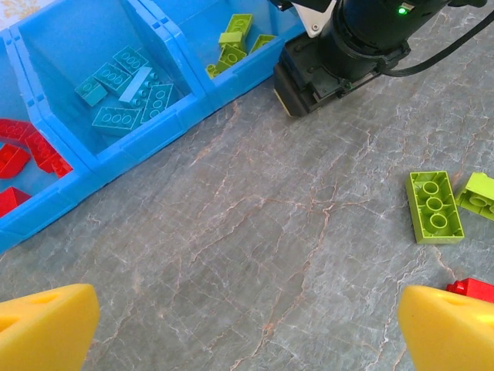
Operator: Please report the left/right offset of the small red lego at (471, 287) from the gripper.
(A) right 16.8 cm
(B) left 16.8 cm
Robot: A
Operator: From fingertips to the blue brick at (113, 121), what's the distance?
(A) 36.6 cm
(B) 8.4 cm
(C) 17.6 cm
Robot: A
Operator: How far should the end effector advance along its axis to be level with the long lime green lego at (429, 192)?
(A) 17.6 cm
(B) 9.7 cm
(C) 5.3 cm
(D) 2.9 cm
Robot: A
Operator: How far should the end effector advance along its axis to be level with the small red lego at (471, 287)?
(A) 10.4 cm
(B) 6.1 cm
(C) 17.5 cm
Robot: A
